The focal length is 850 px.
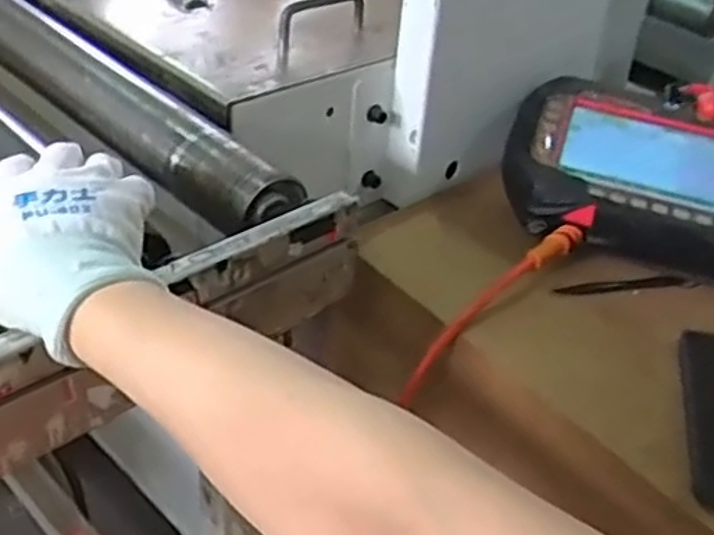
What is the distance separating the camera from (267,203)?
21.89 inches

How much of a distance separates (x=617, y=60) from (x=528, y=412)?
635 millimetres

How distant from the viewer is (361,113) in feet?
2.434

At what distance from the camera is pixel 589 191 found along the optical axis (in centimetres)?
71.9

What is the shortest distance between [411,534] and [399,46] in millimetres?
527

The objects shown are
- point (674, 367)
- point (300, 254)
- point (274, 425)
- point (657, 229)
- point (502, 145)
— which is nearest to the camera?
point (274, 425)

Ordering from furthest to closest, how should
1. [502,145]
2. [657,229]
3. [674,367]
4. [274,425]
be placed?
[502,145], [657,229], [674,367], [274,425]

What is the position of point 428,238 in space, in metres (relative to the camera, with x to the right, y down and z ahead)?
(0.064, -0.026, 0.758)

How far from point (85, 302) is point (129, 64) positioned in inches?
14.81

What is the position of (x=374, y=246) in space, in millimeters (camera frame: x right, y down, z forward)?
(16, -19, 776)

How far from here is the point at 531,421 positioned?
0.613 m

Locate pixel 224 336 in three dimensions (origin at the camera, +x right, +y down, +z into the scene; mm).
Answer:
(-57, 30, 367)

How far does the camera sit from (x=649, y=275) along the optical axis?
2.383 feet

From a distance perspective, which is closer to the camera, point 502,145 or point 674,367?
point 674,367

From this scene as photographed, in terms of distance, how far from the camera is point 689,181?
2.354 ft

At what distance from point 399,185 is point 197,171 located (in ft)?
0.855

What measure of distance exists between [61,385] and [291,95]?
13.33 inches

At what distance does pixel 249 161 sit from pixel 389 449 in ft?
1.006

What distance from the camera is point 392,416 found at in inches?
13.05

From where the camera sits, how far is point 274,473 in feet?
1.058

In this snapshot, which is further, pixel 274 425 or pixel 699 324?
pixel 699 324

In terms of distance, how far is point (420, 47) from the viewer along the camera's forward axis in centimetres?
71.2
